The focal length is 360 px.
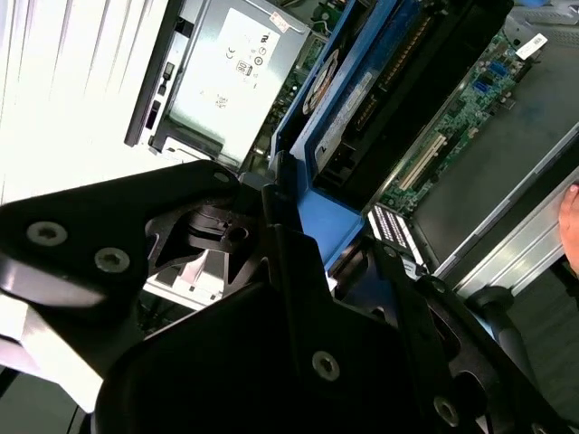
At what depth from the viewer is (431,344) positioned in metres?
0.088

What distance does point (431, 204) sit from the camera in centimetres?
47.9

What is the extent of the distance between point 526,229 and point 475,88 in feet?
0.845

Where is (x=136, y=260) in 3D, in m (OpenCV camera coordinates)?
(-0.031, 0.009, 0.072)

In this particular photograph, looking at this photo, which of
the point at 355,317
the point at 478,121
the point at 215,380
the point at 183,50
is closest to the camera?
the point at 215,380

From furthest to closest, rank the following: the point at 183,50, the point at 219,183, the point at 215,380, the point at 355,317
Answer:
the point at 183,50, the point at 219,183, the point at 355,317, the point at 215,380

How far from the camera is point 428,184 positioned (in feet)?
1.615

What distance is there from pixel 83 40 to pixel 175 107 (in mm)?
226

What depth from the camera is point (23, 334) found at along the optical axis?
0.233 feet

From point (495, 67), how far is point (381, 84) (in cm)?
38.4

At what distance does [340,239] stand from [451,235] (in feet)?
1.040

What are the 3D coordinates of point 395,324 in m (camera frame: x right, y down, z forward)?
(0.028, 0.028, 0.092)

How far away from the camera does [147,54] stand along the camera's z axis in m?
0.279

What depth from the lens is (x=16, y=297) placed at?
0.066 m

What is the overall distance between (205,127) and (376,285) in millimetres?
248

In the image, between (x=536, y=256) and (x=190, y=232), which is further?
(x=536, y=256)

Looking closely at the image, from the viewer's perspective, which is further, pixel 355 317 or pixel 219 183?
pixel 219 183

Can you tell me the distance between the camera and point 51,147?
0.499 meters

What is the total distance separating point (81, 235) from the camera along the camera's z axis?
0.072m

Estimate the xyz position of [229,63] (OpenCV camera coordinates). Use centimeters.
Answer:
(-4.8, -12.3, 28.9)

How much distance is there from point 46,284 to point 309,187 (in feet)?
0.285

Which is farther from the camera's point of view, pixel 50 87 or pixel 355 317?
pixel 50 87

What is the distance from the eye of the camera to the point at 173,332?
0.220 ft
